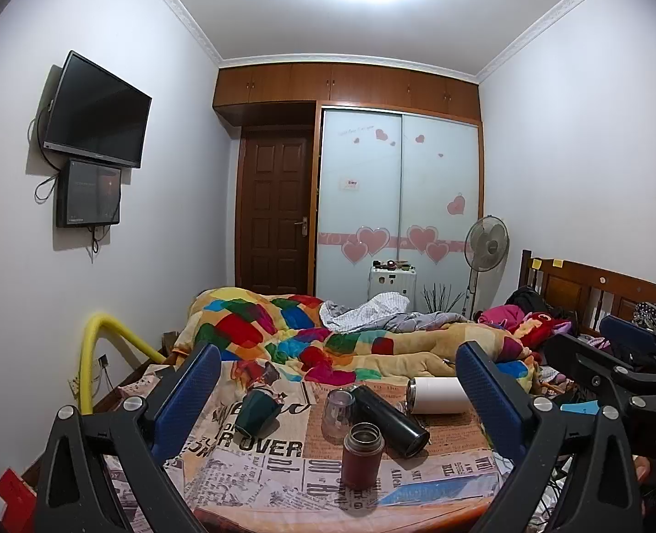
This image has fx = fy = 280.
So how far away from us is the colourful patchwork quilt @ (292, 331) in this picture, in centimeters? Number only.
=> 120.8
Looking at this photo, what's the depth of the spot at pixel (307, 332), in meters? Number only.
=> 1.164
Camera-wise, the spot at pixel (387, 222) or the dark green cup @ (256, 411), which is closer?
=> dark green cup @ (256, 411)
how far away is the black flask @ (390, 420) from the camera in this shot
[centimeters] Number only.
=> 46.6
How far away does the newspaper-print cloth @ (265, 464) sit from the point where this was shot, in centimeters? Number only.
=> 41.0
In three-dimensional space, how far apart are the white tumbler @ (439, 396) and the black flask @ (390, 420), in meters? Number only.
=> 0.125
